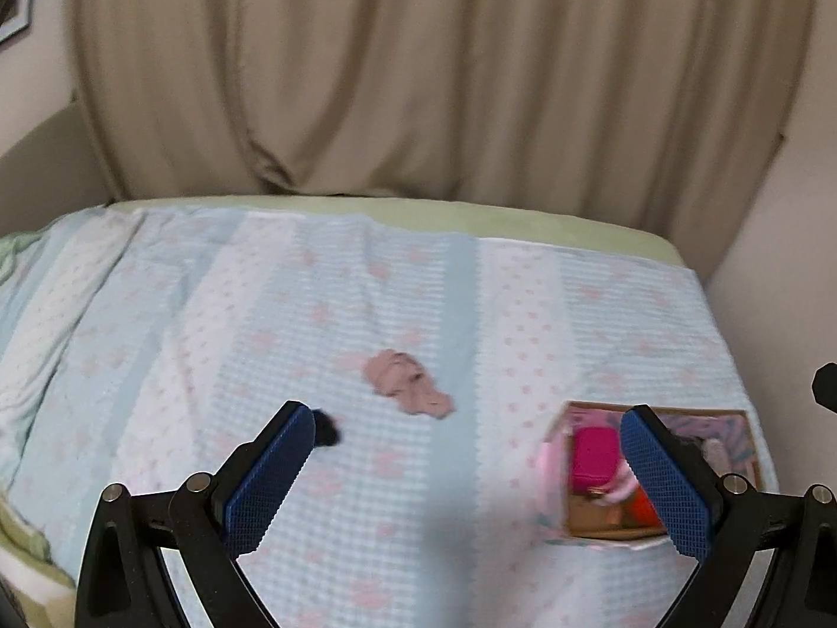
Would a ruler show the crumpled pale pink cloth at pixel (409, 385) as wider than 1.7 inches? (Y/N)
Y.
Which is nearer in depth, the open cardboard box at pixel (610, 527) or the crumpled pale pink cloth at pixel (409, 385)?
The open cardboard box.
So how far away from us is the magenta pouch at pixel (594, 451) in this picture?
About 40.3 centimeters.
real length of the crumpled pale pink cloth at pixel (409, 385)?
About 13.5 centimeters.
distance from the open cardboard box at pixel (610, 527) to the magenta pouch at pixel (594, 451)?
About 10.6 centimeters.
